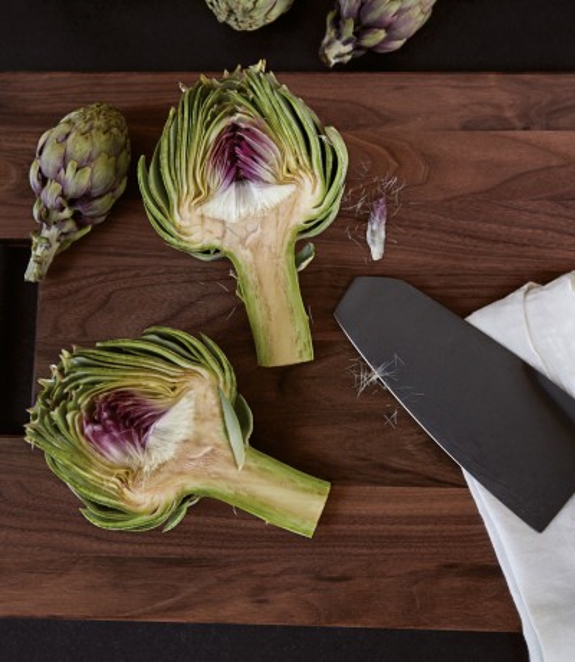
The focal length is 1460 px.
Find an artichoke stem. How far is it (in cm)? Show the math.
Pixel: (272, 493)
Edges: (214, 477), (322, 507)
Span in pixels = sqrt((322 - 214)^2 + (507 - 477)^2) = 112 px
Real span ≈ 6.0 cm
Distance = focal length * real span / span in pixels = 1460 * 6.0 / 112 = 78.2 cm
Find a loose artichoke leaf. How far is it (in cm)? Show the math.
Pixel: (233, 430)
Edges: (219, 388), (240, 468)
Span in pixels = sqrt((240 - 219)^2 + (468 - 388)^2) = 83 px
Real span ≈ 4.4 cm
Distance = focal length * real span / span in pixels = 1460 * 4.4 / 83 = 77.4 cm
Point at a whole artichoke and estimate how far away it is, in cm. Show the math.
Pixel: (76, 180)
Edges: (33, 280), (107, 106)
Span in pixels = sqrt((107 - 33)^2 + (280 - 106)^2) = 189 px
Real span ≈ 10.2 cm
Distance = focal length * real span / span in pixels = 1460 * 10.2 / 189 = 78.8 cm
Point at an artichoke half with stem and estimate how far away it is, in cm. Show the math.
Pixel: (247, 196)
Edges: (222, 78), (288, 362)
Span in pixels = sqrt((288 - 222)^2 + (362 - 78)^2) = 292 px
Real span ≈ 15.5 cm
Distance = focal length * real span / span in pixels = 1460 * 15.5 / 292 = 77.5 cm
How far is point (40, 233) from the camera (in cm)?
79.9
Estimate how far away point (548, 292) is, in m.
0.784
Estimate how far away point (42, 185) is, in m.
0.793
